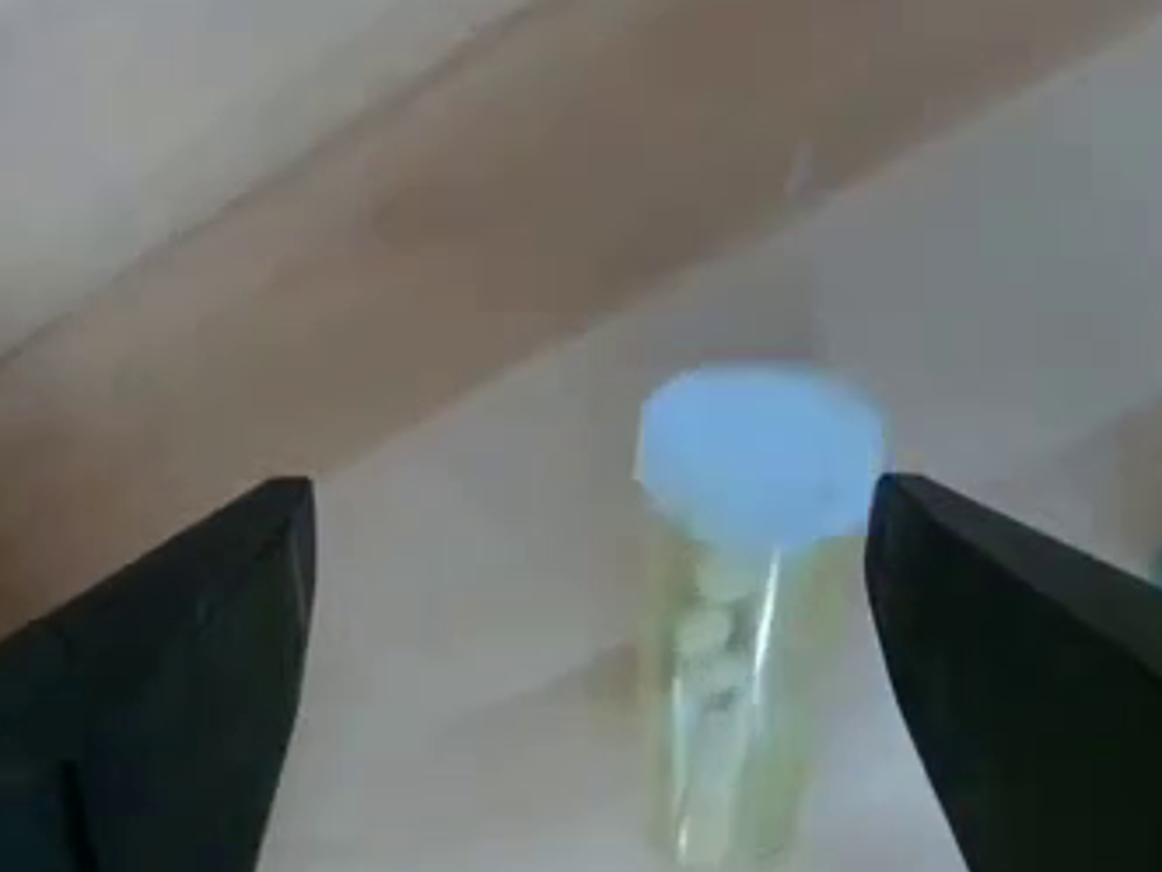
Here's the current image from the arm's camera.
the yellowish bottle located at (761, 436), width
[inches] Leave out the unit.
1
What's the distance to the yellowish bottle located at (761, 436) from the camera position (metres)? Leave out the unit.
0.13
